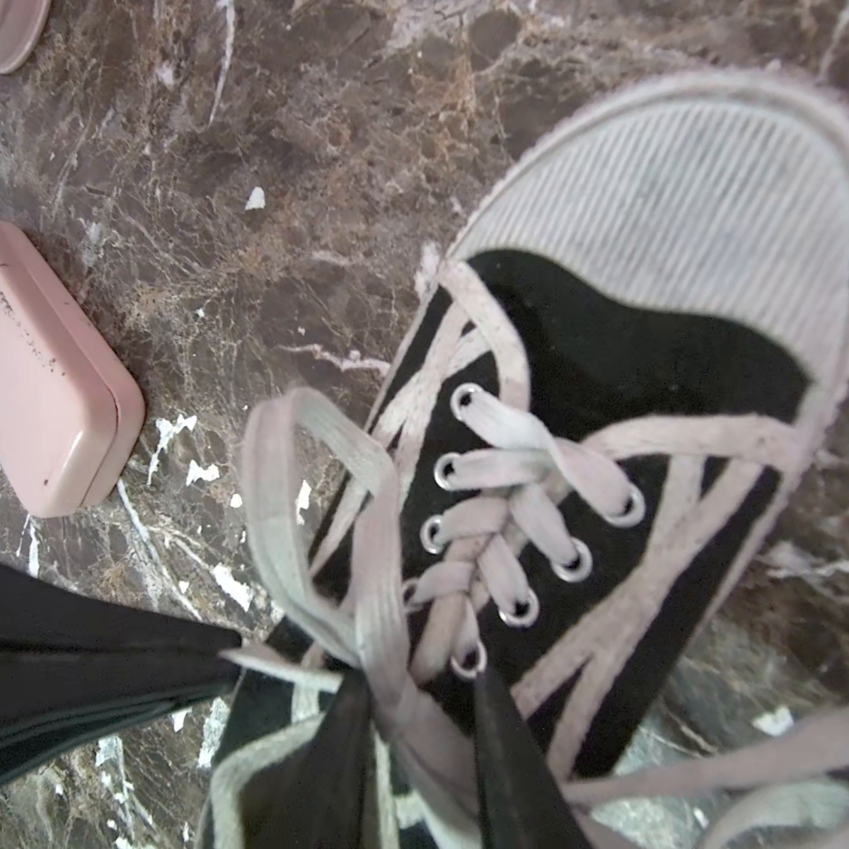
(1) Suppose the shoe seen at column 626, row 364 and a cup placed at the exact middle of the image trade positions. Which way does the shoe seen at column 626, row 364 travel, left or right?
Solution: left
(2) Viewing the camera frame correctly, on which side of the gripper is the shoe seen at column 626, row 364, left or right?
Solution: right
